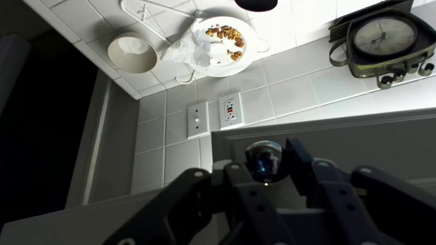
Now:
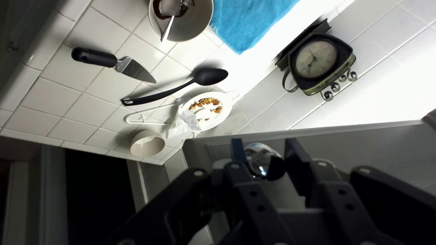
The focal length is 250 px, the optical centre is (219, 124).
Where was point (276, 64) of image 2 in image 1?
[329, 28]
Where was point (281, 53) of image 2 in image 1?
[340, 19]
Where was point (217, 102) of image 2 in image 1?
[241, 43]
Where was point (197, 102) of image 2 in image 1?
[219, 28]
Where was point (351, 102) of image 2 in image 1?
[410, 100]
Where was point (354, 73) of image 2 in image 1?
[431, 67]
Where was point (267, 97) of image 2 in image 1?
[300, 64]
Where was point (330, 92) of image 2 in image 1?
[390, 78]
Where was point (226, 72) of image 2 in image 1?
[275, 1]
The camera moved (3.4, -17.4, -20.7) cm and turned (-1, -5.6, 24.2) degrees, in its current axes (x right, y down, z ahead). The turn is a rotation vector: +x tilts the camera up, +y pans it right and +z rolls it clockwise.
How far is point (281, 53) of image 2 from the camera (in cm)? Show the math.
Match in image 1: (340, 19)
Lens distortion: small
With the camera's turn undone = (340, 19) rotated by (1, 5.6, -24.2) degrees = (313, -39)
Disparity in y = -39 - 53 = -92 px
Pixels from centre = -39 - 124 = -163 px
Depth = (focal length · move down - pixels from centre · move ahead) / disparity = (250 · (-17.4) - (-163) · (-20.7)) / (-92) = (-4350 - 3374.1) / (-92) = -7724.1 / (-92) = 84.0 cm
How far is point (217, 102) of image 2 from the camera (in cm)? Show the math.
Match in image 1: (241, 43)
Lens distortion: small
With the camera's turn undone = (241, 43) rotated by (1, 5.6, -24.2) degrees = (229, 31)
Disparity in y = 31 - 102 = -71 px
Pixels from centre = 31 - 124 = -93 px
Depth = (focal length · move down - pixels from centre · move ahead) / disparity = (250 · (-17.4) - (-93) · (-20.7)) / (-71) = (-4350 - 1925.1) / (-71) = -6275.1 / (-71) = 88.4 cm
